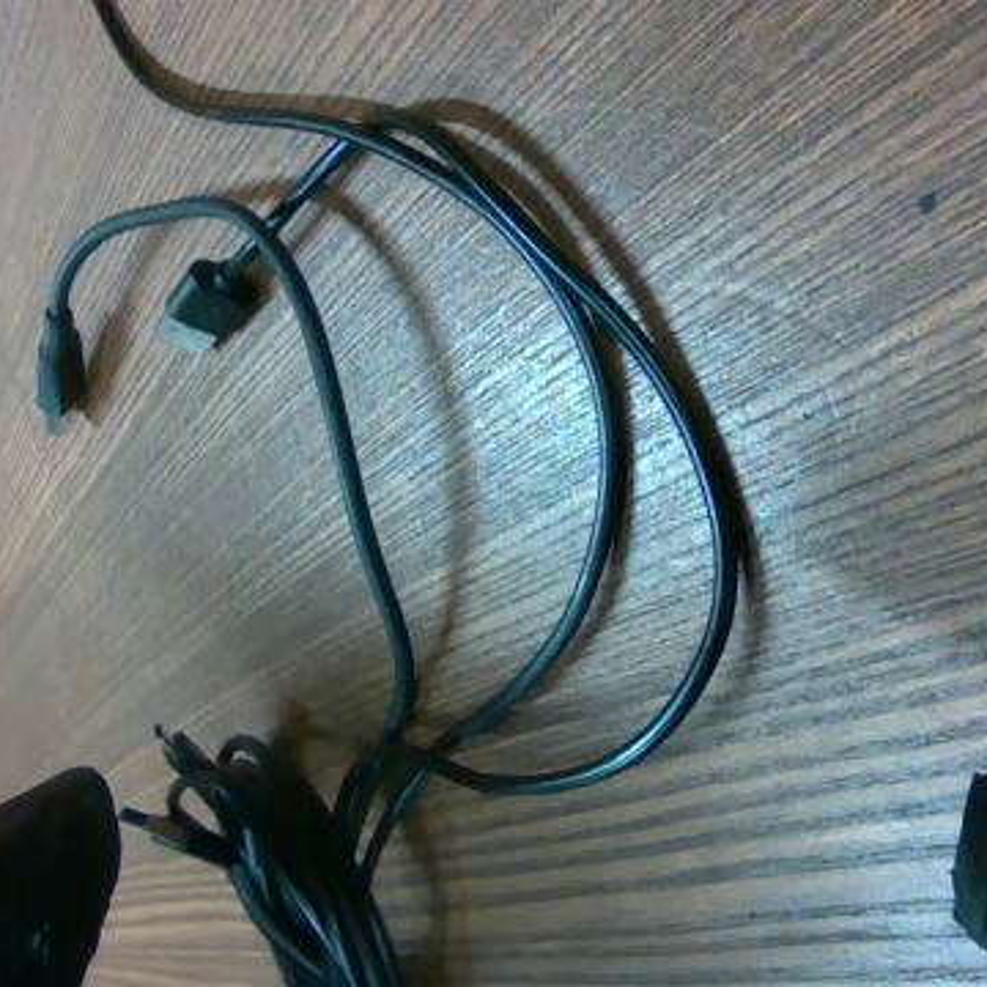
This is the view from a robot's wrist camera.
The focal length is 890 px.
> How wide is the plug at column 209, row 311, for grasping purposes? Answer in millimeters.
approximately 17 mm
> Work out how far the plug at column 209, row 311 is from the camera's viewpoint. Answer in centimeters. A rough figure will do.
approximately 20 cm
